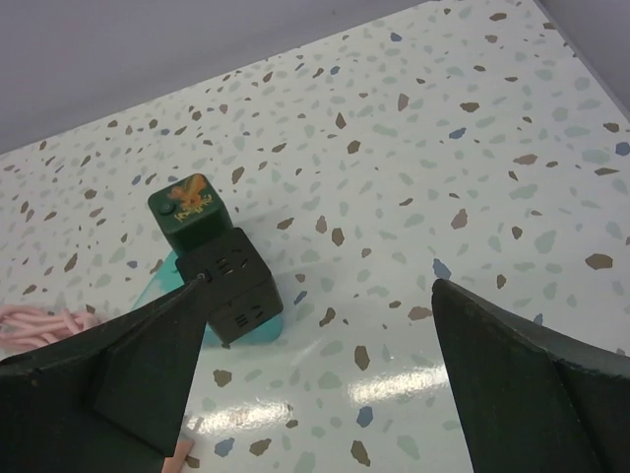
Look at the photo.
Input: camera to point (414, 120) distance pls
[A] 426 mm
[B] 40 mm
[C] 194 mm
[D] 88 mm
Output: [A]
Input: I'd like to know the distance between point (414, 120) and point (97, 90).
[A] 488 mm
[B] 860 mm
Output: [A]
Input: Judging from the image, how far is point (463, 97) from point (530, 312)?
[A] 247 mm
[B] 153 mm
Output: [A]
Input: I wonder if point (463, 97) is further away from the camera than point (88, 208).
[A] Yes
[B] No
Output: [B]
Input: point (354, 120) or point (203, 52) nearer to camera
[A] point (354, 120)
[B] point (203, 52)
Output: [A]
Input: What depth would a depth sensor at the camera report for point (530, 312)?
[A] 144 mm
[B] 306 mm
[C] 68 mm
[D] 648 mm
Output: [B]
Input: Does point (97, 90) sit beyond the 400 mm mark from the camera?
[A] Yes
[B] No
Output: [A]
